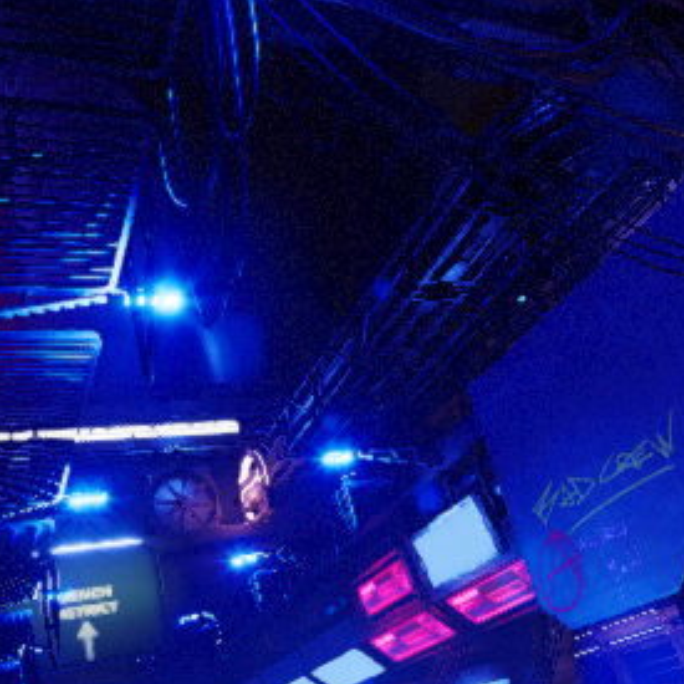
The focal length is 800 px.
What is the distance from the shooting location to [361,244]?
2543 inches

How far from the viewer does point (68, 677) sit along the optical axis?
113 ft

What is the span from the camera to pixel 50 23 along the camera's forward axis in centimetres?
5898

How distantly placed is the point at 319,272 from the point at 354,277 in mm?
6224

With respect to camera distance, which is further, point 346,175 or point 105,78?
point 346,175

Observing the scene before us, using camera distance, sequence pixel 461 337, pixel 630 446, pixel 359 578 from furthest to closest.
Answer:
pixel 461 337 > pixel 359 578 > pixel 630 446

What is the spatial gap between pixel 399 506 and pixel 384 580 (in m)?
2.30

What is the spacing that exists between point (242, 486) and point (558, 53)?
38.0 metres

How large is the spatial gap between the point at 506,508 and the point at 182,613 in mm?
24457

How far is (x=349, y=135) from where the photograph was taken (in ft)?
223

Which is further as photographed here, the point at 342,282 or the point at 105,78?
the point at 342,282

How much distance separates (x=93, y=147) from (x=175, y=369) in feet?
178

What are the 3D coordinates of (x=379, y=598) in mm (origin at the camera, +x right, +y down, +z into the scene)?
(1136, 7710, 22788)

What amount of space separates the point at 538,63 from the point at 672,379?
7350mm

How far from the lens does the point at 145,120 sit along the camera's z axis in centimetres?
833

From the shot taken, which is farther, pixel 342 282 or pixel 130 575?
pixel 342 282

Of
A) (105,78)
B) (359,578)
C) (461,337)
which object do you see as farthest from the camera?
(105,78)

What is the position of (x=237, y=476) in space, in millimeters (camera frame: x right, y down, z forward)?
(-6071, 8168, 46432)

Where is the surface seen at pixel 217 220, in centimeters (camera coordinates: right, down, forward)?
(-1074, -1006, 7272)

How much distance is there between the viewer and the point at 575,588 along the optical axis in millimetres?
15564

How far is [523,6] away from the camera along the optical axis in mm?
8602

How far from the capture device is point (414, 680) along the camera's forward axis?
134 feet

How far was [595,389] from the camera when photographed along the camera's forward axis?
15.3 m
